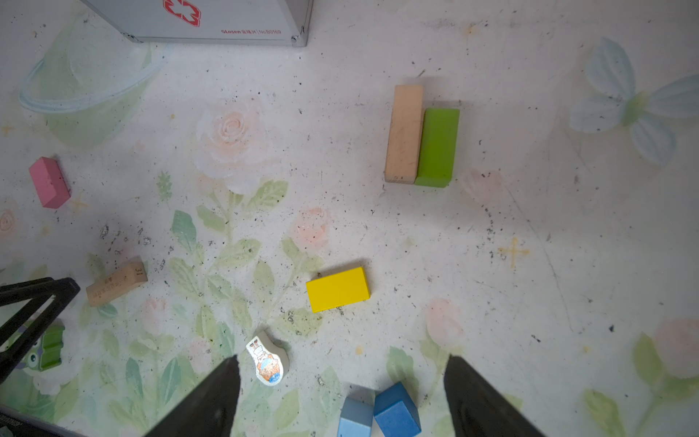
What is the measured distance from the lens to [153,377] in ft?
0.970

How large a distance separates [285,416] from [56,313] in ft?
0.754

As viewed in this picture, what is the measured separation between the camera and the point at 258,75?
29.0cm

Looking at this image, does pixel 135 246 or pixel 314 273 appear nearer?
pixel 314 273

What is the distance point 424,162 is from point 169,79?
33.5 centimetres

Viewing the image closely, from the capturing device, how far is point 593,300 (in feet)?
0.702

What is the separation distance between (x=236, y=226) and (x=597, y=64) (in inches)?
15.19

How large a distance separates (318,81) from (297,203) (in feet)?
0.432

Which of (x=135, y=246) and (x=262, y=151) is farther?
(x=135, y=246)

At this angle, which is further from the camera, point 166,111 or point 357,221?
point 166,111

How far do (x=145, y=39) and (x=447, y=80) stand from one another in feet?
1.249

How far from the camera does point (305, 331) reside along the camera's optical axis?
0.262 metres

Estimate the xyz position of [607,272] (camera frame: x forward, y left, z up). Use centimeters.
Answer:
(21.3, -23.1, -3.3)

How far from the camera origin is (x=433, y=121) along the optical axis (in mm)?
220

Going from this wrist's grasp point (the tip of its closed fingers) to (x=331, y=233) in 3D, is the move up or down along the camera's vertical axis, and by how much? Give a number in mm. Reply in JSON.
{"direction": "up", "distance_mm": 48}

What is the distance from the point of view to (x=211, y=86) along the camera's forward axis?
0.991 ft

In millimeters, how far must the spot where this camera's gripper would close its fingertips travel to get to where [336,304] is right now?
148

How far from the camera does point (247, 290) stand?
0.277m

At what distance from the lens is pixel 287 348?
0.265 meters

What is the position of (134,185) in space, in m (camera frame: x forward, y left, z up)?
(0.316, 0.269, 0.055)

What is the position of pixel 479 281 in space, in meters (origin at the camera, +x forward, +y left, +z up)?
(0.232, -0.130, -0.044)

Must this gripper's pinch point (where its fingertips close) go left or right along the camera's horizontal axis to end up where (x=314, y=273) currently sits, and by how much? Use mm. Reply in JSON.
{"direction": "left", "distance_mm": 30}

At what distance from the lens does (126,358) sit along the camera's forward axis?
304mm

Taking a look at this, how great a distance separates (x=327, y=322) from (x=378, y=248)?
0.295 feet

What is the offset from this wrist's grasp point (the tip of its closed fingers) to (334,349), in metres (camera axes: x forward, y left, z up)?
(0.160, 0.007, -0.064)
